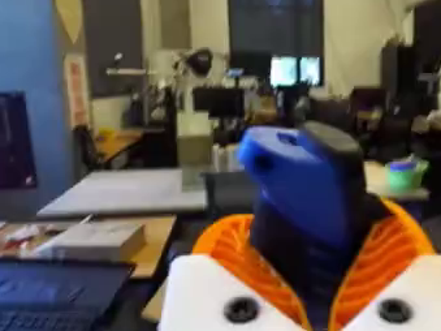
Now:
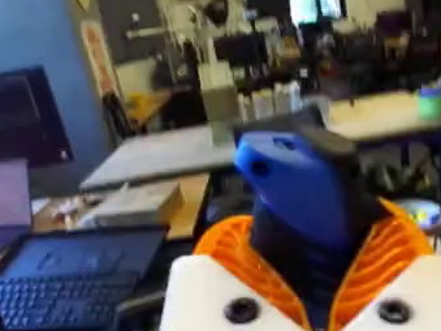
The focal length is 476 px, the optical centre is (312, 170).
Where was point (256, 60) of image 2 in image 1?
[234, 113]
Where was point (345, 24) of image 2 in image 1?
[322, 92]
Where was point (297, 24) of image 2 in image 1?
[275, 85]
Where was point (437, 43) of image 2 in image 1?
[408, 122]
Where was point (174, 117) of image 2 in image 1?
[143, 158]
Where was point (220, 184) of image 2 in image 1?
[182, 229]
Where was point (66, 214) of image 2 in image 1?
[22, 241]
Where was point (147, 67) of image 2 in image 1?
[122, 104]
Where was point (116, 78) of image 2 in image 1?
[90, 112]
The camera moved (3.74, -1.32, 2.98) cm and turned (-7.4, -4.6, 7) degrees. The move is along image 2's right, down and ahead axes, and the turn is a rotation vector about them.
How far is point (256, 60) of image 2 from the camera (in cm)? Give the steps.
In image 1: (234, 113)
Lens distortion: small
Without the rotation = (234, 113) rotated by (7.4, 4.6, -7) degrees = (261, 58)
Parallax in x = 261 - 256 = 5 px, too small to triangulate
Depth ≈ 454.4 cm
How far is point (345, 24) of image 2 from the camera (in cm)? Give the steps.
In image 1: (322, 92)
Lens distortion: small
Without the rotation = (322, 92) rotated by (7.4, 4.6, -7) degrees = (347, 24)
Parallax in x = 347 - 345 = 2 px, too small to triangulate
Depth ≈ 549.3 cm
